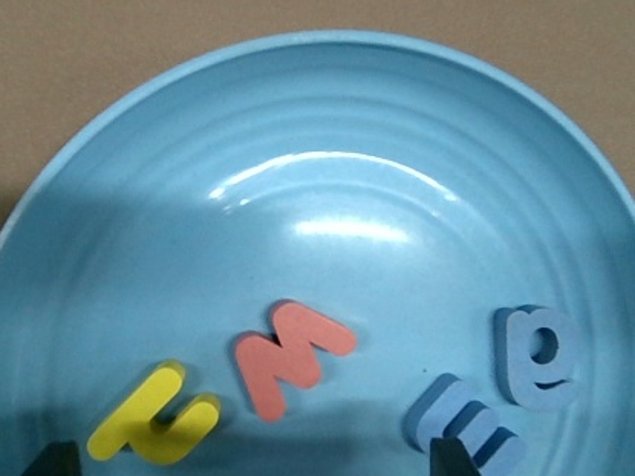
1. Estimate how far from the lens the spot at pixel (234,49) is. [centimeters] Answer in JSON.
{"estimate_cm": 14.5}
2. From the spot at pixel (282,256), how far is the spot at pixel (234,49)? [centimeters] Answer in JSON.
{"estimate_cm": 6.0}
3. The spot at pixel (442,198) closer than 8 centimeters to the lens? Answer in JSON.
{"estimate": false}
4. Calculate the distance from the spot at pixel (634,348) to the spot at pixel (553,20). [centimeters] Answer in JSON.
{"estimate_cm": 10.5}
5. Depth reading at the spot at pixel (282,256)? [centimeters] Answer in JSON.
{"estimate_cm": 17.3}
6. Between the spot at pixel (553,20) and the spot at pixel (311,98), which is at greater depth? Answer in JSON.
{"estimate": "spot at pixel (553,20)"}
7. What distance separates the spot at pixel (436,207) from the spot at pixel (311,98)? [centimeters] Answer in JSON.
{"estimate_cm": 5.0}
